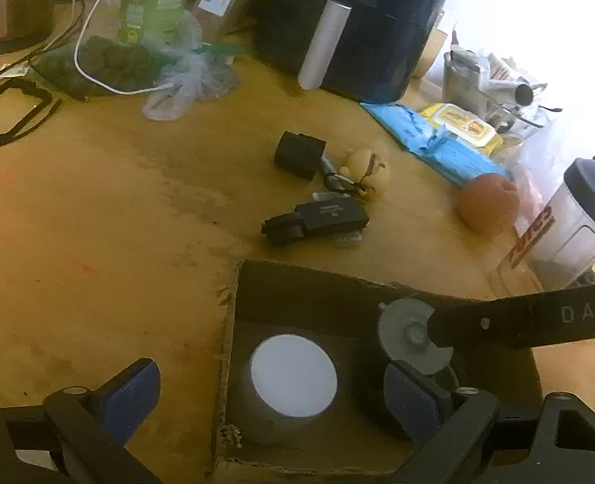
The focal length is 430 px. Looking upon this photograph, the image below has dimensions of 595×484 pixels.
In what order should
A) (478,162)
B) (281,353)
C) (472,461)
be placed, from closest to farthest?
(472,461) → (281,353) → (478,162)

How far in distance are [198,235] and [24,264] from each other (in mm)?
152

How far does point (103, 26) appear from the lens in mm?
593

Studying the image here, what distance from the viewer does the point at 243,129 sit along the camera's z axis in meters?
0.496

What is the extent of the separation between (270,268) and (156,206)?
0.513 ft

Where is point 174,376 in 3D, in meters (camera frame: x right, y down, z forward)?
(-0.085, 0.092, 0.281)

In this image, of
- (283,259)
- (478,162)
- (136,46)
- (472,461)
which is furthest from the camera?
(478,162)

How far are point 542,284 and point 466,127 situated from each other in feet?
1.003

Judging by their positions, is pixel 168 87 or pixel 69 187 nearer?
pixel 69 187

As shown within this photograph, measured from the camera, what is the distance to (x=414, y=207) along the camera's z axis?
498 millimetres

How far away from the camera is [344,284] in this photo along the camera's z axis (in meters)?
0.290

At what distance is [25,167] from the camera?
35.8cm

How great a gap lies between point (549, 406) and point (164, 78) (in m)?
0.524

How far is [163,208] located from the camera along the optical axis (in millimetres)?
378

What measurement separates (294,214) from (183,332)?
138 millimetres

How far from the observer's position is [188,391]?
277mm

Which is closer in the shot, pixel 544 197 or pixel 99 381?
pixel 99 381

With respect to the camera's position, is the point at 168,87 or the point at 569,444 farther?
the point at 168,87

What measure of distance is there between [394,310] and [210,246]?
0.168 meters

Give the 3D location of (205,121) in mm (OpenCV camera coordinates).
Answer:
(-106, -141, 484)

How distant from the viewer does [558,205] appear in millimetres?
362

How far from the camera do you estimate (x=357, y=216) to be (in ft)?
1.345

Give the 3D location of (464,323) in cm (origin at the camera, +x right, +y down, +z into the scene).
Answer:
(7.8, 3.7, 18.9)
